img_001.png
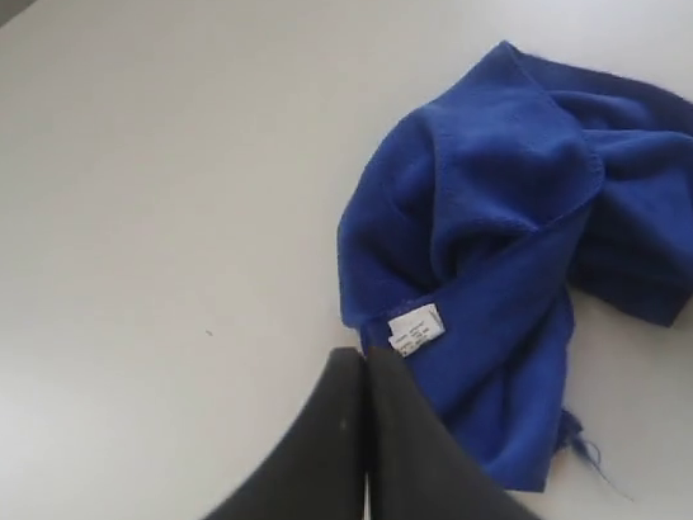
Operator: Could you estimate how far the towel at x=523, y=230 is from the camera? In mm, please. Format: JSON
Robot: {"estimate_mm": 312}
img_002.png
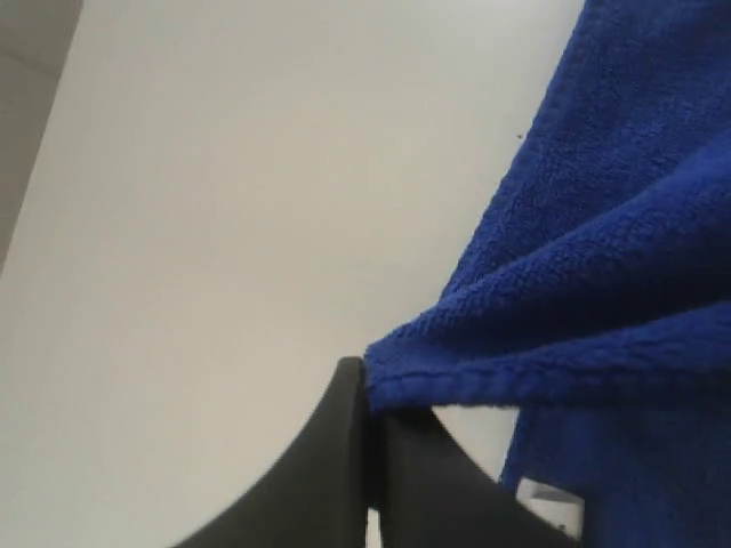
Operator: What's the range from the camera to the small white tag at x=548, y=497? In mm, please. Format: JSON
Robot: {"estimate_mm": 170}
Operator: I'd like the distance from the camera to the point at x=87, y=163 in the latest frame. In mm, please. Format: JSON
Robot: {"estimate_mm": 363}
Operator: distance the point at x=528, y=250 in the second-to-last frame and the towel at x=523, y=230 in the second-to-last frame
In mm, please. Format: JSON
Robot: {"estimate_mm": 11}
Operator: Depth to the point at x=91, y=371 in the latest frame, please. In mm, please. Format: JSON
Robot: {"estimate_mm": 314}
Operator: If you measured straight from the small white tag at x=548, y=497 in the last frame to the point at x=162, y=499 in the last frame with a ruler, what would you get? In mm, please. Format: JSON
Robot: {"estimate_mm": 181}
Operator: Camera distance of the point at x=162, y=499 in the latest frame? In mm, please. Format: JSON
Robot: {"estimate_mm": 264}
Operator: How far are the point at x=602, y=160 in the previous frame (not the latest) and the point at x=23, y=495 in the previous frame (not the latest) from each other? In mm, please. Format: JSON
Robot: {"estimate_mm": 381}
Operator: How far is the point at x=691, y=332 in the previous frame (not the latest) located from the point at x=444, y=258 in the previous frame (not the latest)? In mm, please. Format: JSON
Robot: {"estimate_mm": 135}
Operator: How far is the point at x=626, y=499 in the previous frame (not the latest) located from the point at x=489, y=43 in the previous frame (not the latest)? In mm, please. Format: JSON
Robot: {"estimate_mm": 294}
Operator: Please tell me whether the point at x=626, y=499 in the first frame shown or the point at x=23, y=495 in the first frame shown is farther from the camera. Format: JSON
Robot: {"estimate": "point at x=23, y=495 in the first frame shown"}
